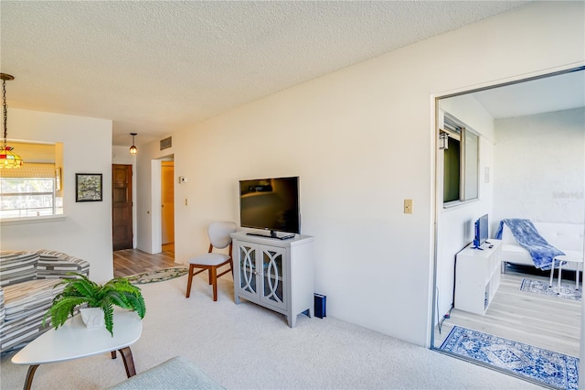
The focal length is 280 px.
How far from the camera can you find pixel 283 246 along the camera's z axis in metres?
2.78

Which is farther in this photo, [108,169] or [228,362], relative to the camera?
[108,169]

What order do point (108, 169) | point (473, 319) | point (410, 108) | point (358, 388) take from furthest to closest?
point (108, 169), point (473, 319), point (410, 108), point (358, 388)

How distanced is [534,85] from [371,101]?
2089 mm

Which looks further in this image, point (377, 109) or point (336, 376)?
point (377, 109)

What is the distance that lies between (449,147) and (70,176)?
5.14m

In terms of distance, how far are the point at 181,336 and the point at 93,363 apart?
662mm

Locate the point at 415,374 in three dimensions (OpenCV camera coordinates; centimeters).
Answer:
(87, 127, 199)

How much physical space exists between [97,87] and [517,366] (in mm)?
4601

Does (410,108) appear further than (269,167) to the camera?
No

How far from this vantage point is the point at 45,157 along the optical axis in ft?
17.5

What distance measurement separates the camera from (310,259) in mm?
2926

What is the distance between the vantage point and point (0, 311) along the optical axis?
2193 mm

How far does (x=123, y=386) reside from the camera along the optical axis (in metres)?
1.21

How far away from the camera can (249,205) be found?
3.41 meters

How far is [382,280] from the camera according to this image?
8.36 ft

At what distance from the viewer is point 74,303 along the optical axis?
1753mm

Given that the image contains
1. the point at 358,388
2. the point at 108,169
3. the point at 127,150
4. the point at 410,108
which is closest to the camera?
the point at 358,388

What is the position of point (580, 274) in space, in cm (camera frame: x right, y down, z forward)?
(377, 103, 368)

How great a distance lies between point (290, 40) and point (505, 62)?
1525 millimetres

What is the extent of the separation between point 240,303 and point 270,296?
22.6 inches

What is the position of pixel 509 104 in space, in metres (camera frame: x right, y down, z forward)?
(2.95, -1.22, 3.82)

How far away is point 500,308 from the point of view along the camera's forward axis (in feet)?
10.1
